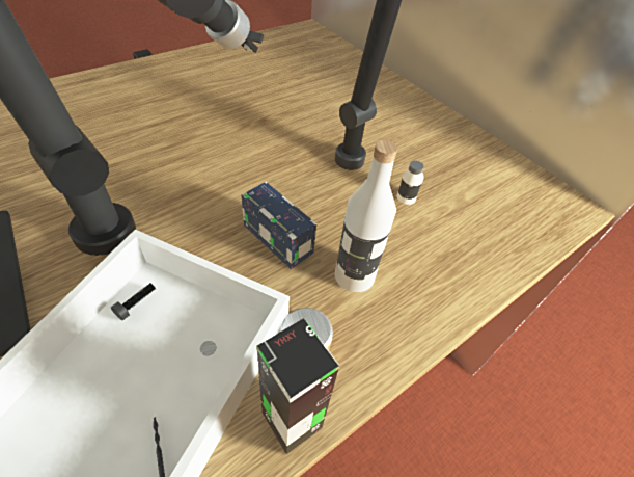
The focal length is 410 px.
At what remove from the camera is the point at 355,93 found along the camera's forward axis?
0.838 m

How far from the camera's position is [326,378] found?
429 millimetres

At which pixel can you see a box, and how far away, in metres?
(295, 382), 0.411 metres

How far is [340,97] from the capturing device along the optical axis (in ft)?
3.876

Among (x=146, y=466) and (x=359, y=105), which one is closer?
(x=146, y=466)

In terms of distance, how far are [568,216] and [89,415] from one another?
1.004m

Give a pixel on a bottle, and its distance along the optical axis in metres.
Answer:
(367, 223), 0.611 metres

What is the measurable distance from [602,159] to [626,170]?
2.08 inches

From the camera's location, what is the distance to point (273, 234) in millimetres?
753

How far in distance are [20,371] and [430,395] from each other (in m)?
1.394

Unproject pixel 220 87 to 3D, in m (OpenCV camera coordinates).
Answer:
(-0.276, -0.432, 1.166)

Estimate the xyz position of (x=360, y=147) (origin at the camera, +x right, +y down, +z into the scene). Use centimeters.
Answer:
(10.2, -21.4, 95.0)

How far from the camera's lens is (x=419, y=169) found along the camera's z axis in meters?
0.847

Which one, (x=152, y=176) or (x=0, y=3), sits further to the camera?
(x=152, y=176)

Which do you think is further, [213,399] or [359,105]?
[359,105]

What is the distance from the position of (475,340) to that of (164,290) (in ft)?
4.031

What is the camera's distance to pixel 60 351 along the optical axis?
63.7 cm

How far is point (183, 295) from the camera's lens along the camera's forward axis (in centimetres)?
71.9

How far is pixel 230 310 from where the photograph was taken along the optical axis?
2.321 ft

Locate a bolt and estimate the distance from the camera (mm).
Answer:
(131, 301), 680 mm
